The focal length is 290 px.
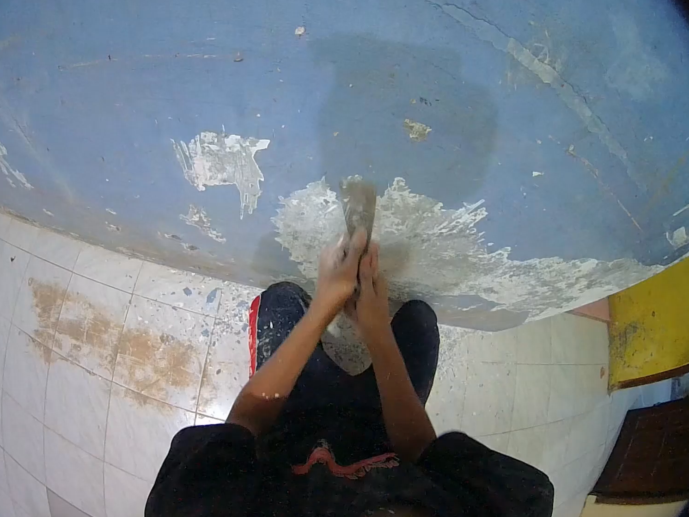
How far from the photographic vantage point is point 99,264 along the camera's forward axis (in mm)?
740

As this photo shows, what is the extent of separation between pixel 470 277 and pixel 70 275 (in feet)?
4.215

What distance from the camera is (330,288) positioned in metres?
0.393

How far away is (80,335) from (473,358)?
4.762 feet

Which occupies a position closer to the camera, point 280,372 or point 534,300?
point 280,372

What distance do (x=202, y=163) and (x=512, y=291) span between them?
729 millimetres

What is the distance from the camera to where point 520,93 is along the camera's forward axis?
0.197m

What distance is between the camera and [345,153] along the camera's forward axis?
32.0cm

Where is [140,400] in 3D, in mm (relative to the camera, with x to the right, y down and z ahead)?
(-616, 438, 624)

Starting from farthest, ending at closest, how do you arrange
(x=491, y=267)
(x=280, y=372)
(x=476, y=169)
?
(x=491, y=267)
(x=280, y=372)
(x=476, y=169)

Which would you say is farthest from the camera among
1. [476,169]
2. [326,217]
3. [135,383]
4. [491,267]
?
[135,383]

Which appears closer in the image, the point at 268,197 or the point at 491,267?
the point at 268,197

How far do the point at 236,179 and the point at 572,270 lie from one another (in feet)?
2.274

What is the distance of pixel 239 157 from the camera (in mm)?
342

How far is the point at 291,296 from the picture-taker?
0.690 meters

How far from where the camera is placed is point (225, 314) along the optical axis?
0.809m

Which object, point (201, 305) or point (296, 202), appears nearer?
point (296, 202)

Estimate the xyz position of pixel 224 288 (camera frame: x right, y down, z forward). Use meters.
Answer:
(-0.378, 0.093, 0.843)

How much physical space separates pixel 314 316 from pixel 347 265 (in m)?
0.085

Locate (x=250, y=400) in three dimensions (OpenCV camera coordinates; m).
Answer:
(-0.141, 0.218, 0.381)

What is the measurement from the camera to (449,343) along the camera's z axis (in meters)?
0.988

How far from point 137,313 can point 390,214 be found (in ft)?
2.687

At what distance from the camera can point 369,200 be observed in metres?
0.372
